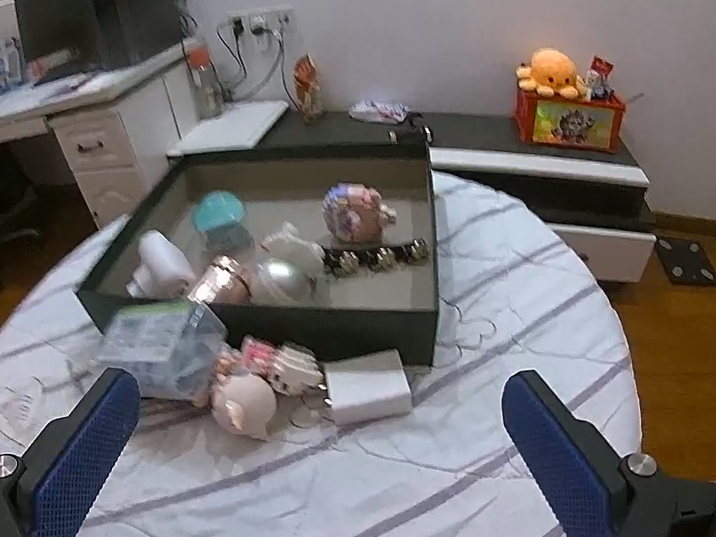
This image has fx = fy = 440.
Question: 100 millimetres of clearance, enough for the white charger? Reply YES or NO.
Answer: YES

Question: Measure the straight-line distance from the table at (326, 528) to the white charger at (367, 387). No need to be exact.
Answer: 91 millimetres

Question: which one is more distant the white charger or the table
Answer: The white charger

